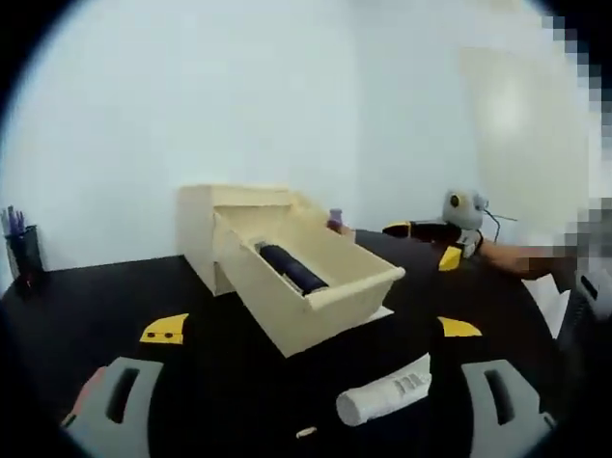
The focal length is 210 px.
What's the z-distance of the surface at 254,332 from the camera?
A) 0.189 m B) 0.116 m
A)
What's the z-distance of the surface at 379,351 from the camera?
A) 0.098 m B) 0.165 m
B)
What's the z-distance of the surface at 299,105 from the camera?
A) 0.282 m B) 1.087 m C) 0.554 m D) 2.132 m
C)
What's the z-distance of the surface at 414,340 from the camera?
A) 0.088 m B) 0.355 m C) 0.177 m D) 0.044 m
C)
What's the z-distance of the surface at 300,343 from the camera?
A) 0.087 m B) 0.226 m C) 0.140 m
C)
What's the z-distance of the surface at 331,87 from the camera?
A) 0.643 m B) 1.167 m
A)
